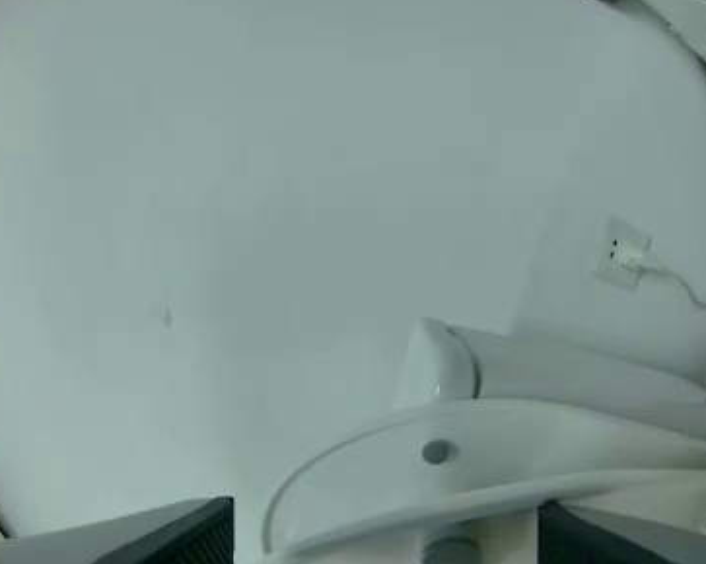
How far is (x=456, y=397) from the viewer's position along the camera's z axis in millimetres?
135

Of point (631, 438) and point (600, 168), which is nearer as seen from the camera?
point (631, 438)

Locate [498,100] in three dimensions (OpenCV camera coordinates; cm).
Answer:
(16.1, -22.2, 31.4)

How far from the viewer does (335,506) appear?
136 mm

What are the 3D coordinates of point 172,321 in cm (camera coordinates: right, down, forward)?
(-25.4, 4.5, 38.4)

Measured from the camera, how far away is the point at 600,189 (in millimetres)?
306

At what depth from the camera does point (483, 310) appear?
1.106ft

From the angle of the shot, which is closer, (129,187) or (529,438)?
(529,438)

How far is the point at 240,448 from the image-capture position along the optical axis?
15.60 inches

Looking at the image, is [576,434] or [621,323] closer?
[576,434]

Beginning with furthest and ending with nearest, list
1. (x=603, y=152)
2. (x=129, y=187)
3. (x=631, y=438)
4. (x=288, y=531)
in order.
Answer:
1. (x=129, y=187)
2. (x=603, y=152)
3. (x=288, y=531)
4. (x=631, y=438)

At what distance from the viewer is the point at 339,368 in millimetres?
364

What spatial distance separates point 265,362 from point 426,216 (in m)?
0.27

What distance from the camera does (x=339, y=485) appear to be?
5.29 inches

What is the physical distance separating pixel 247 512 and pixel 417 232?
539mm

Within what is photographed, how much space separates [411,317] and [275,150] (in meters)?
0.25

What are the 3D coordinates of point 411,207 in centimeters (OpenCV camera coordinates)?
(6.5, -8.6, 33.8)

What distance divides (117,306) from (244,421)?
0.26 meters

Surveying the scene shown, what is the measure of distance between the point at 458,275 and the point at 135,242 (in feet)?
1.41

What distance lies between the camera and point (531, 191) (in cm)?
31.9

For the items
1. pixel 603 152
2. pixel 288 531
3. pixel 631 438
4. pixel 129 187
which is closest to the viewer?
pixel 631 438

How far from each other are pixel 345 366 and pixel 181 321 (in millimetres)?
235

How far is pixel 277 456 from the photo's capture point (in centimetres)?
39.0
